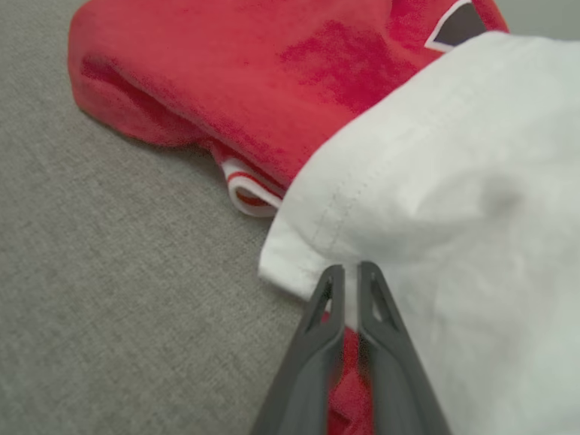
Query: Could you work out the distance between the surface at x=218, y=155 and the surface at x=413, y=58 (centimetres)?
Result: 6.7 centimetres.
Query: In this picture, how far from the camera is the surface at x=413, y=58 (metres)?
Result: 0.110 metres.
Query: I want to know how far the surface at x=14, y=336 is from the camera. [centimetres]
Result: 10.1 centimetres.
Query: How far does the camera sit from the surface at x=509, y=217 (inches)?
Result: 2.9 inches.
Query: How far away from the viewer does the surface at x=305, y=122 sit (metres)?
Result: 0.105 metres.
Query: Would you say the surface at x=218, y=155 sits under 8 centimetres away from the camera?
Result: No.
